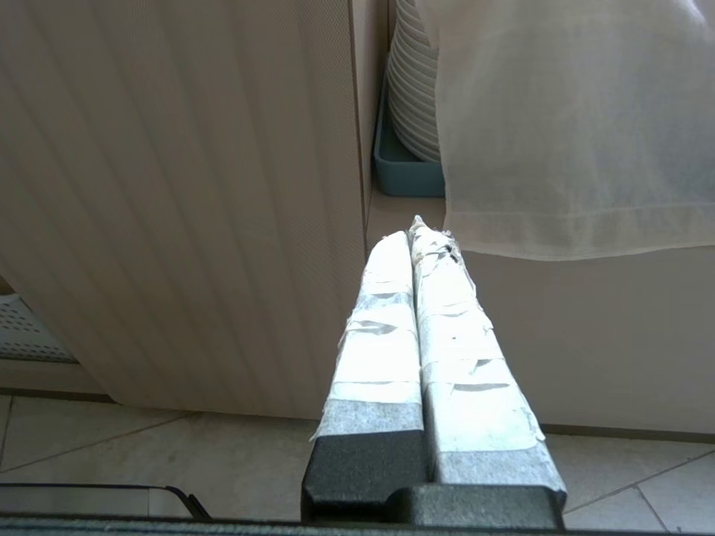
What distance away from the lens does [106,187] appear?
0.424m

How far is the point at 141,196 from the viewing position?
1.404 feet

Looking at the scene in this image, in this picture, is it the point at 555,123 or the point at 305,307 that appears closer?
the point at 555,123

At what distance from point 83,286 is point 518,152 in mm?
476

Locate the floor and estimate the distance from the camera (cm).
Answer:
(78, 447), 77.2 cm

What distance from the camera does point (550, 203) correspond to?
423 millimetres

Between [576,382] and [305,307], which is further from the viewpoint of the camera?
[576,382]

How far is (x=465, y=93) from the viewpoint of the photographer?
399mm

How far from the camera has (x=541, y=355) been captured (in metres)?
0.567

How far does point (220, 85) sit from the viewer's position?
33.5 cm

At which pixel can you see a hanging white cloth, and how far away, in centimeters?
(637,126), 39.0 centimeters

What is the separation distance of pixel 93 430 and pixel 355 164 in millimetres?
689

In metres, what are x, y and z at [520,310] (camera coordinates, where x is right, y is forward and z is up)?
(0.174, 0.506, -0.044)

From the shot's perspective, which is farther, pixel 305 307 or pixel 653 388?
pixel 653 388

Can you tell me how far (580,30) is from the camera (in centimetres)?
34.9

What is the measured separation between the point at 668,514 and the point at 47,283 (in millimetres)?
846

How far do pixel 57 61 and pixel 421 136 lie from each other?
12.03 inches

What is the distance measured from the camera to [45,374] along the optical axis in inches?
30.09

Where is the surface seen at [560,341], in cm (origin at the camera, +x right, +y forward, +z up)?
(23.3, 54.2, -8.4)
